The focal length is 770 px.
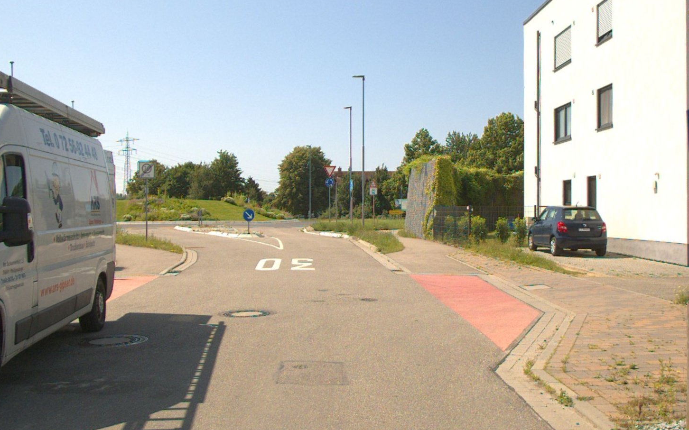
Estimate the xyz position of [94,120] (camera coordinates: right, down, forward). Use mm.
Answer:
(-3271, -1183, 10135)

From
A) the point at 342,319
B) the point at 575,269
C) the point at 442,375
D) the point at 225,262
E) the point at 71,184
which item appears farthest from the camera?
the point at 225,262

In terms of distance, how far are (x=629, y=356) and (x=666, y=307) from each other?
166 inches

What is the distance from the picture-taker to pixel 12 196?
600 centimetres

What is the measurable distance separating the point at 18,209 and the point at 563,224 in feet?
63.7

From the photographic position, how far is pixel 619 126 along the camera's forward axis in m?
24.6

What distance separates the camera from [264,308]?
1144 centimetres

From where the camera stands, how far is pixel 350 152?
55.5 m

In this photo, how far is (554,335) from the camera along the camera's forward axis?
951 cm

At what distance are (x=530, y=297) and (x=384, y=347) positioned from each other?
603 cm

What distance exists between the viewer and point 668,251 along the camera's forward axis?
2114 cm

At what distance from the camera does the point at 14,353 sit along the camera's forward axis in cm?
633

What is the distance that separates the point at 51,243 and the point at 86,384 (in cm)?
151

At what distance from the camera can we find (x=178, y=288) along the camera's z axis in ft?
49.1

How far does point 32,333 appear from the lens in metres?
6.79

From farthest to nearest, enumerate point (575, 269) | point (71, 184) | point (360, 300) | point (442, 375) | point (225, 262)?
point (225, 262), point (575, 269), point (360, 300), point (71, 184), point (442, 375)

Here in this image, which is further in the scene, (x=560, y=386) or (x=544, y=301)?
(x=544, y=301)

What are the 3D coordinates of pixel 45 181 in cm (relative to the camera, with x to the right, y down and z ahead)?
(-281, -30, 728)

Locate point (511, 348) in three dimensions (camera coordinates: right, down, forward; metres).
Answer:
(1.88, 1.43, 8.60)

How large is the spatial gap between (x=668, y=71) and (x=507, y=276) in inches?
312

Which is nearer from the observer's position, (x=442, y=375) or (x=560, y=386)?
(x=560, y=386)

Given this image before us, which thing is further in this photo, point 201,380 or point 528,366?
point 528,366

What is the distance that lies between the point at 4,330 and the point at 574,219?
19.5 meters
